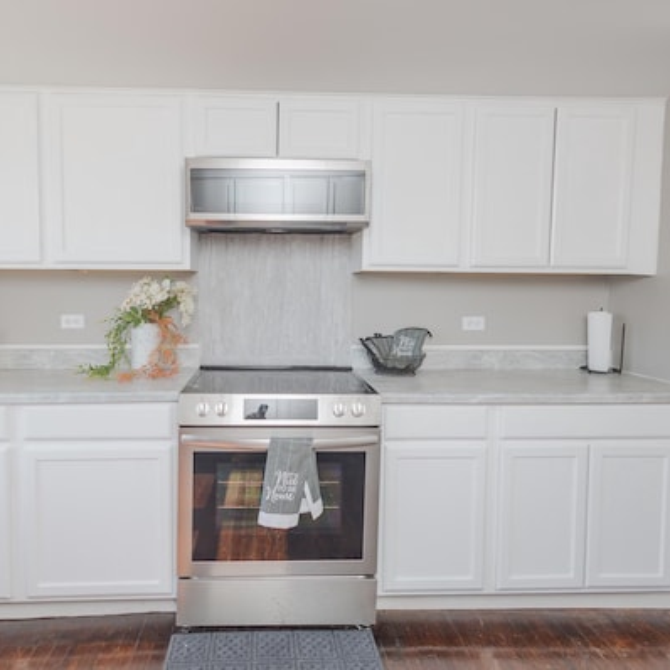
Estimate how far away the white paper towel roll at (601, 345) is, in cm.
296.3
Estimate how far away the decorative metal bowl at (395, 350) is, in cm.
286.1
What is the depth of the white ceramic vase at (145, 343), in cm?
277.1
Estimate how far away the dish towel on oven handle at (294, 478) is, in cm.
225.4
